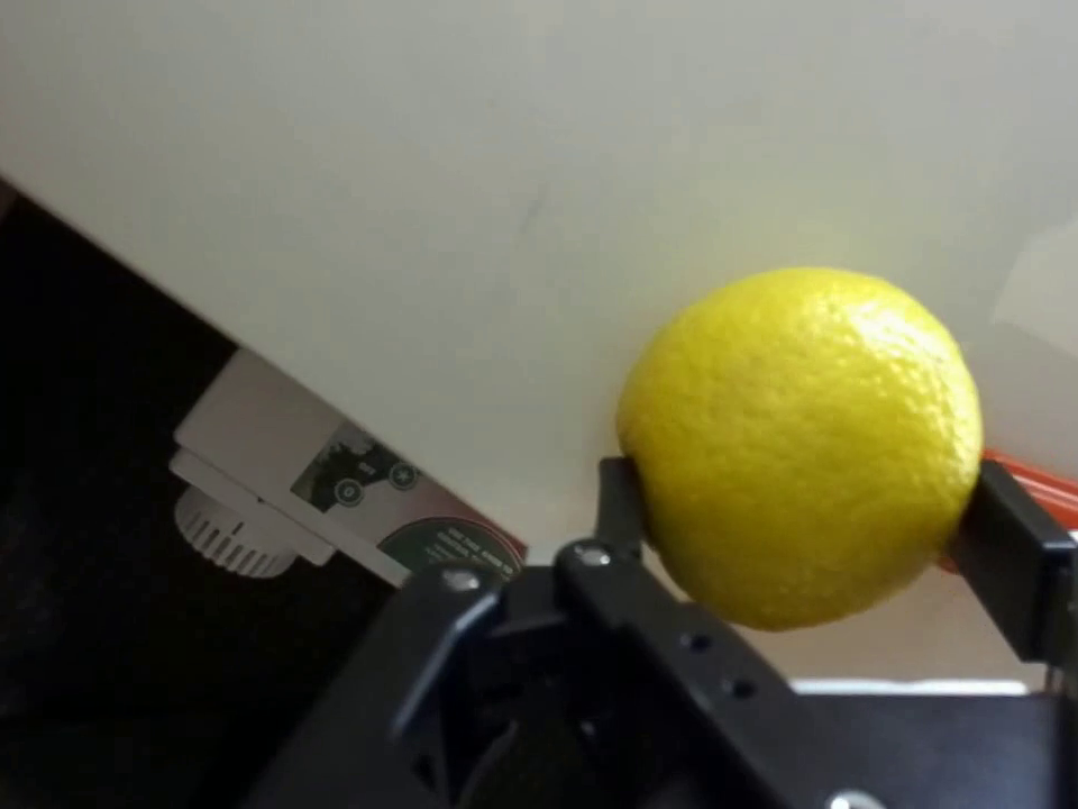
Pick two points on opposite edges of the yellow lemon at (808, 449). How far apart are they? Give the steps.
True span ≈ 6.7 cm
Edges: (751, 276), (862, 611)
Apparent span = √((862 - 751)² + (611 - 276)²) = 353 px
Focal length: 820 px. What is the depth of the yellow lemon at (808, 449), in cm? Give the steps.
Depth = focal length · true span / apparent span = 820 · 6.7 / 353 = 15.6 cm
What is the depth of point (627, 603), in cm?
10.8
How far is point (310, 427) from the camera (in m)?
0.348
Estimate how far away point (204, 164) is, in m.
0.160
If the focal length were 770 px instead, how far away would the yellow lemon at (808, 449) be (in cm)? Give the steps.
Depth = focal length · true span / apparent span = 770 · 6.7 / 353 = 14.6 cm
